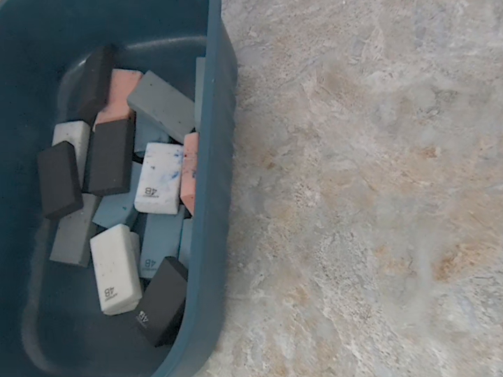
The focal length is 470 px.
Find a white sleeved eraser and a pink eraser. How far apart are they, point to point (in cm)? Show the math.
White sleeved eraser: at (161, 175), depth ≈ 28.6 cm
Pink eraser: at (123, 76), depth ≈ 32.2 cm
Offset across the image ≈ 7.7 cm
Depth offset = 32.2 − 28.6 = 3.6 cm
Distance = √(offset across the image² + depth offset²) = √(7.7² + 3.6²) = 8.5 cm
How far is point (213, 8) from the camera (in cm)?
24.7
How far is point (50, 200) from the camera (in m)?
0.304
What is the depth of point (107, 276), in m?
0.277
